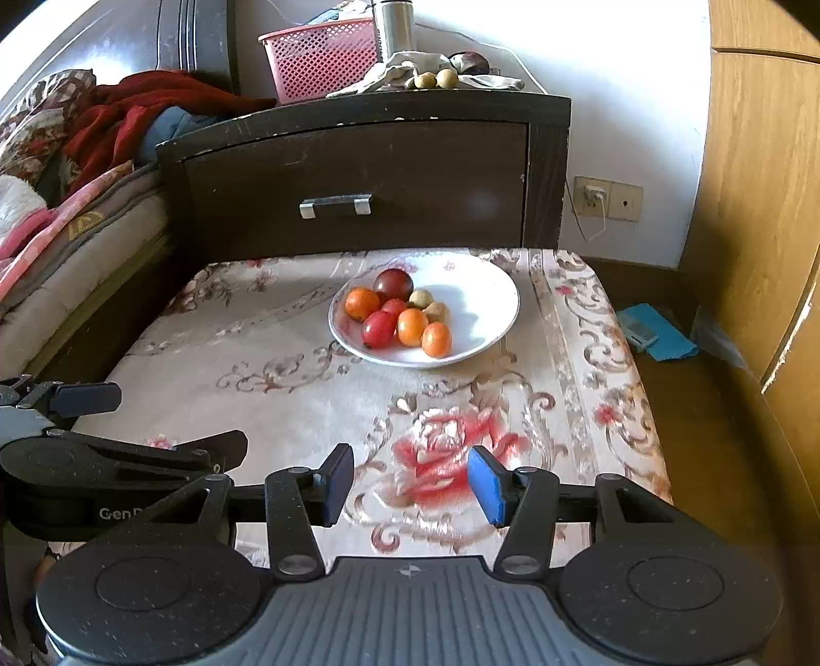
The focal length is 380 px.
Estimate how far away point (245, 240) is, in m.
0.48
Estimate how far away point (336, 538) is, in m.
0.23
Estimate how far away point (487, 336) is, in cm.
33.9
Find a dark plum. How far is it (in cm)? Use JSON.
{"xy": [392, 285], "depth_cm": 37.4}
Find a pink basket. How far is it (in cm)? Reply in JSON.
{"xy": [322, 56], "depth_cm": 46.8}
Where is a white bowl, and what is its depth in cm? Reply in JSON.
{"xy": [487, 303], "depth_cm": 37.5}
